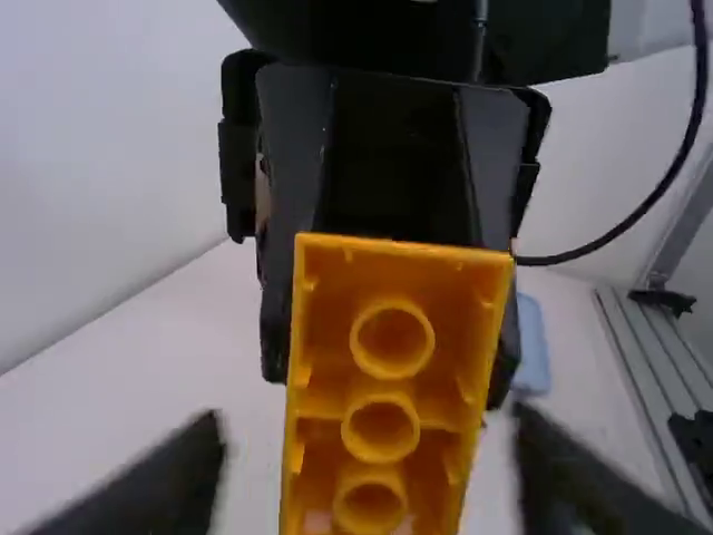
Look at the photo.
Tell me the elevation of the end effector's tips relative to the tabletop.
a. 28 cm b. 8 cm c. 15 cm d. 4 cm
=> a
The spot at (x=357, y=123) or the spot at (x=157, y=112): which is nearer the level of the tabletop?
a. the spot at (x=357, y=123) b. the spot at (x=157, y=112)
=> b
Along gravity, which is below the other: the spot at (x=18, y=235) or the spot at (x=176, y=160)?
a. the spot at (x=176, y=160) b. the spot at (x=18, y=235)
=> b
